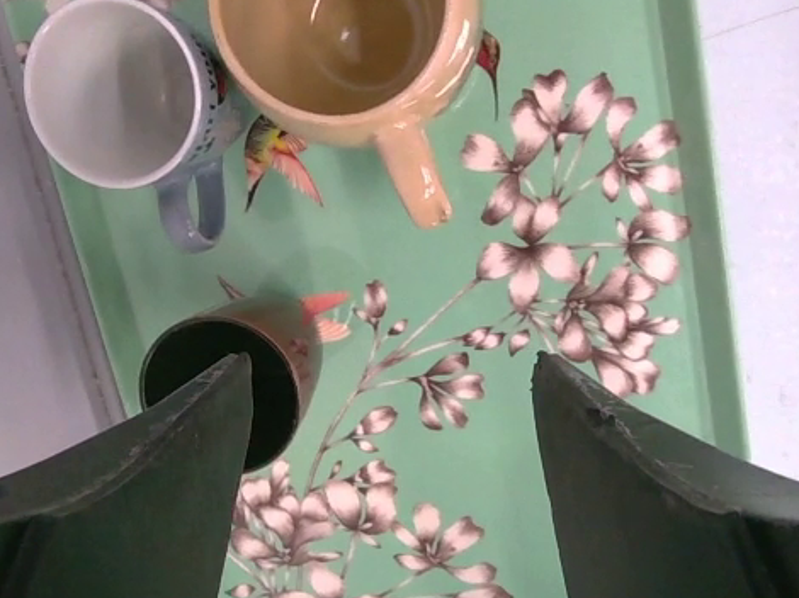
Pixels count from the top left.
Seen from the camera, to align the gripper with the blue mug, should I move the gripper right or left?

Left

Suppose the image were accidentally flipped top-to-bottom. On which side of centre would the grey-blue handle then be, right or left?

Left

